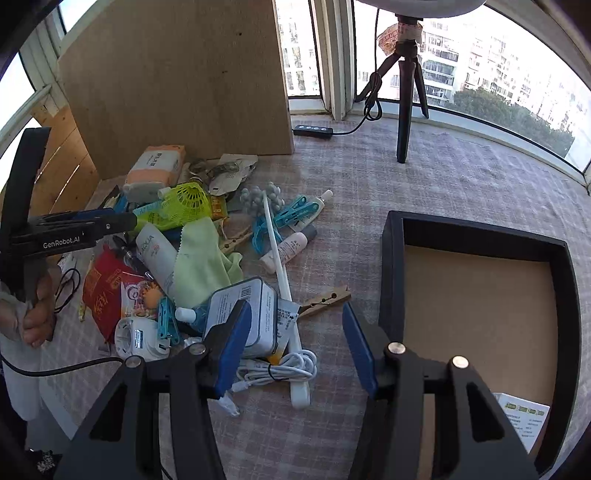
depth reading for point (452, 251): 0.22 m
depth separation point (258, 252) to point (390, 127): 0.10 m
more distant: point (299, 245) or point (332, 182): point (332, 182)
